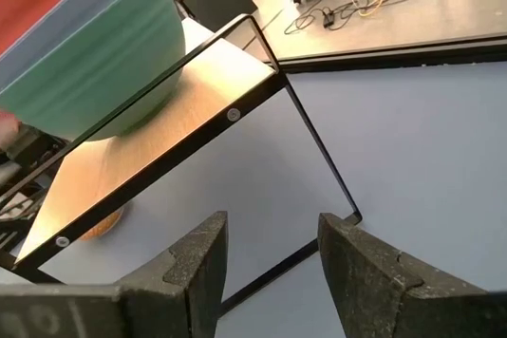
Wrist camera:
After a quarter turn to the right, which edge would the green bowl at column 107, row 61 be closer to, the bottom or top?
top
Is the part of the green bowl at column 107, row 61 lost if only the left half of the frame is kept?
no
